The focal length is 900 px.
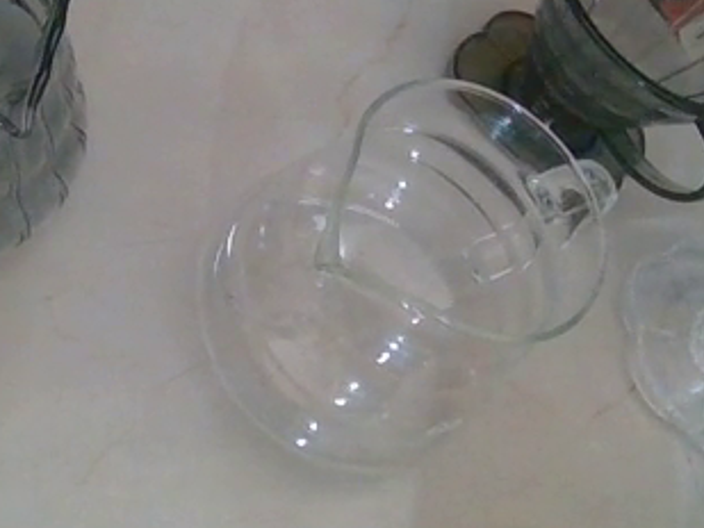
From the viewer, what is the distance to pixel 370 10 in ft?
1.283

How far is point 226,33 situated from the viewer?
0.349m

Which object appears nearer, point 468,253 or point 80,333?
point 80,333

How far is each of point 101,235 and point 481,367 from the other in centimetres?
14.7

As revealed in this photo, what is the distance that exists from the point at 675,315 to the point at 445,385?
0.125 meters

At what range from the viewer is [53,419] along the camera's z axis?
25.8 centimetres

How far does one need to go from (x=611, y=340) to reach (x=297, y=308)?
13.9 cm

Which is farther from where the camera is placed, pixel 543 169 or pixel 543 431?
pixel 543 431

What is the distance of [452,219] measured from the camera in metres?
0.357

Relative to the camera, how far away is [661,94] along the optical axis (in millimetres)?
327

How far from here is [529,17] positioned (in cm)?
41.8

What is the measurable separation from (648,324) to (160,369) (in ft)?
0.692

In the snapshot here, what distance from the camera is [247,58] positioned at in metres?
0.349

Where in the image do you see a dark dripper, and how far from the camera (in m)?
(657, 5), 0.387 m

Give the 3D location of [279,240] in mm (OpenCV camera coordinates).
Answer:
(-26, -9, 320)

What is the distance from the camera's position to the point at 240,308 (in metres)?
0.302

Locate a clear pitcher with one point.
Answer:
(402, 278)

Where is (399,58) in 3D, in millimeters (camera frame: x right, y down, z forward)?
(20, -88, 387)

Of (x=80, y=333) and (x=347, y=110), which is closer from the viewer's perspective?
(x=80, y=333)
